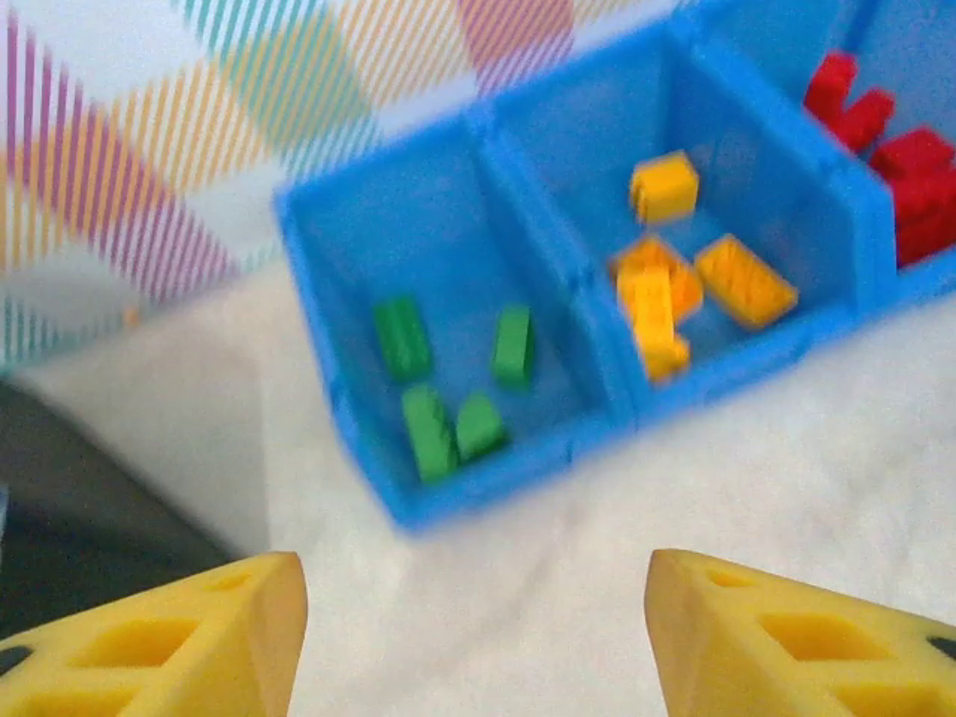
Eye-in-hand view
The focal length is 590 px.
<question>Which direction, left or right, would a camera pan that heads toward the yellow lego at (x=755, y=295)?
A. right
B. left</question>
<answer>A</answer>
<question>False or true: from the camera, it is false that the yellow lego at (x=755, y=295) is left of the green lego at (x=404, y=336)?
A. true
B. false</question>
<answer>A</answer>
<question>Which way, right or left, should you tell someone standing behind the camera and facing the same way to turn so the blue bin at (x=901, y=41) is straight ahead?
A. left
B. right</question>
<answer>B</answer>
